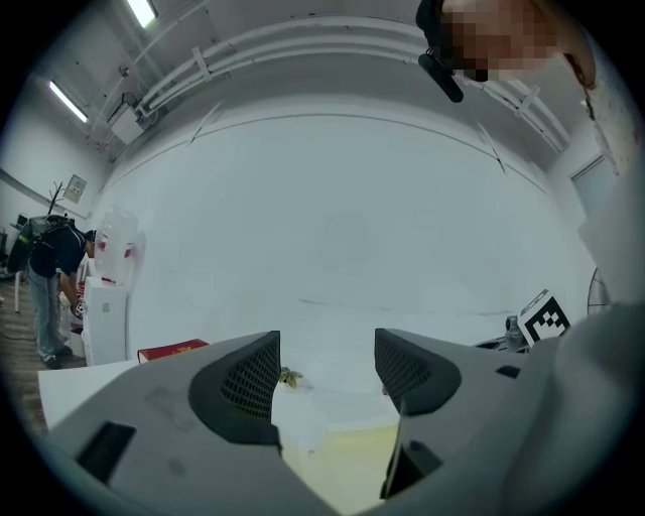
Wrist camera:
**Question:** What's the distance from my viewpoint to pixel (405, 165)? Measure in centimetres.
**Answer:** 62.3

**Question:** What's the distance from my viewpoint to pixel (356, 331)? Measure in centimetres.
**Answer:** 47.3

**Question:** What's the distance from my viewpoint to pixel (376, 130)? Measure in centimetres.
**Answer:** 69.6

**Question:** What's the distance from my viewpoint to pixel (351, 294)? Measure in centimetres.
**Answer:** 50.3

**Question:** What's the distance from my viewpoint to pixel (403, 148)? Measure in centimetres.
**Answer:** 65.3

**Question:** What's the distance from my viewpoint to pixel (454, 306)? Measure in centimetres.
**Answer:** 46.3

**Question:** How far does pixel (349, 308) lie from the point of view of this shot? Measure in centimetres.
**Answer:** 49.2

